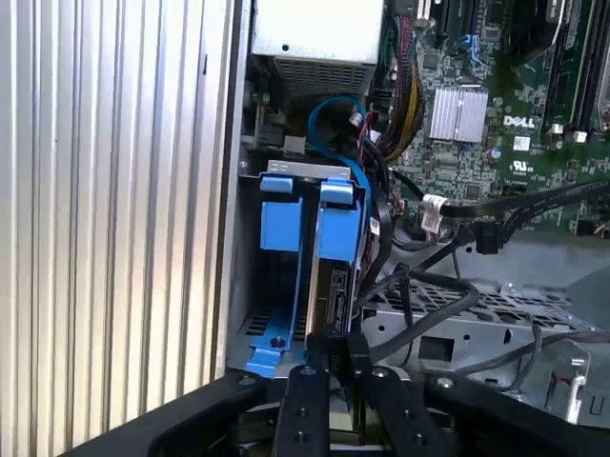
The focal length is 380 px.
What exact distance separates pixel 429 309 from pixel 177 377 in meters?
0.27

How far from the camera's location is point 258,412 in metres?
0.11

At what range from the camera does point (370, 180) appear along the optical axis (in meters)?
0.25

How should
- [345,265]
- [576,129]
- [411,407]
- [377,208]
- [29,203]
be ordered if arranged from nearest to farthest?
[411,407] → [345,265] → [377,208] → [576,129] → [29,203]

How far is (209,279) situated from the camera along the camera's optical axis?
37.3 cm

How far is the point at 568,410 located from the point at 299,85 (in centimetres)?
24.5

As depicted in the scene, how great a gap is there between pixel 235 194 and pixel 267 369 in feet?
0.32

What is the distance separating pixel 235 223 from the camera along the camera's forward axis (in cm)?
19.9

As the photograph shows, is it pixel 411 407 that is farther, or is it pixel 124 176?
pixel 124 176

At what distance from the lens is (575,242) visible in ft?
1.13

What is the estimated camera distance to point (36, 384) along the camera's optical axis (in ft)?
1.29

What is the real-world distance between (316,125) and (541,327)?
0.22 m

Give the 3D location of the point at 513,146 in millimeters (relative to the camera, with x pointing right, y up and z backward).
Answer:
(180, 75, -325)

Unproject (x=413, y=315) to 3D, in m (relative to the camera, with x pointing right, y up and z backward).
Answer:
(0.077, -0.059, -0.268)

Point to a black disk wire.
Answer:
(418, 320)

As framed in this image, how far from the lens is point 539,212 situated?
184 millimetres

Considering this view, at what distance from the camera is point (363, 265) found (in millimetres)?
266

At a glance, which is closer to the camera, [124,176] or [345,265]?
[345,265]
